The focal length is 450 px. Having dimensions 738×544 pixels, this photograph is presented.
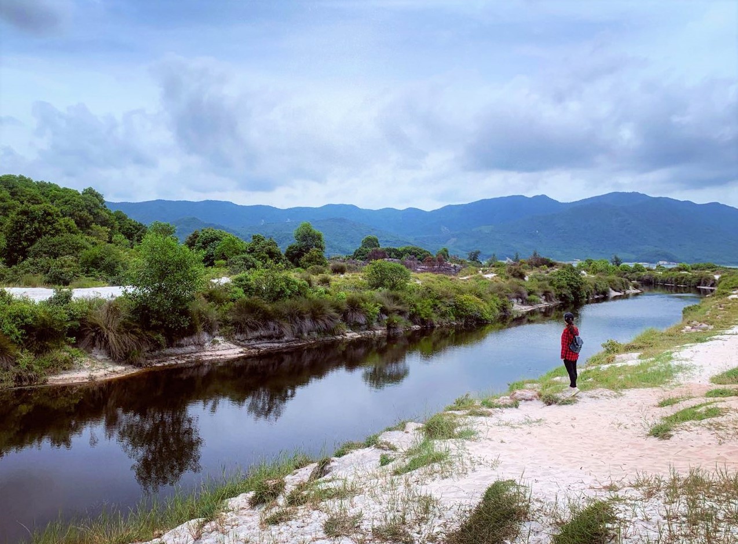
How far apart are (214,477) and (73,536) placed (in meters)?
3.53

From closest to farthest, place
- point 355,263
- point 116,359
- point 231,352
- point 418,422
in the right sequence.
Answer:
1. point 418,422
2. point 116,359
3. point 231,352
4. point 355,263

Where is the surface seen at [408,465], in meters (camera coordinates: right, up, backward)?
(0.90, -4.38, -10.17)

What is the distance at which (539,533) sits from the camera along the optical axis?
663 centimetres

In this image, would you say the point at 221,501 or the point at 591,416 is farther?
the point at 591,416

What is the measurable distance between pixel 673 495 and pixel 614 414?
6760 mm

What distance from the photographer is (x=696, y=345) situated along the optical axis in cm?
2223

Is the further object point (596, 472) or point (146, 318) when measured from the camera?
point (146, 318)

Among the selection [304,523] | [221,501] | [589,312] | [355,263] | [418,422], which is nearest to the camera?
[304,523]

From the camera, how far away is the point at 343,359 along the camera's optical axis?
27281 mm

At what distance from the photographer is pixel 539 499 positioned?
294 inches

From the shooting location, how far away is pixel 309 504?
862 cm

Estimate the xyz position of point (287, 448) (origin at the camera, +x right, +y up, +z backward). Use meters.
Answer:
(-2.53, -5.46, -13.88)

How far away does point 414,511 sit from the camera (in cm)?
771

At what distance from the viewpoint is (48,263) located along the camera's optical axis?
30.8 m

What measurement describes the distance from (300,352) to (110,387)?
1137 cm

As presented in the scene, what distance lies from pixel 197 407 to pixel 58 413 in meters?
4.67

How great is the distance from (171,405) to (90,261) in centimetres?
2033

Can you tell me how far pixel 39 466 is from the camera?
40.5 ft

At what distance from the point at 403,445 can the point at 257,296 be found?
19783 millimetres

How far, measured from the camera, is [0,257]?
3362 centimetres

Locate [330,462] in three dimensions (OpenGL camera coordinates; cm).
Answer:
(-101, -497, -1177)

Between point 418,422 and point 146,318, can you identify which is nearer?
point 418,422
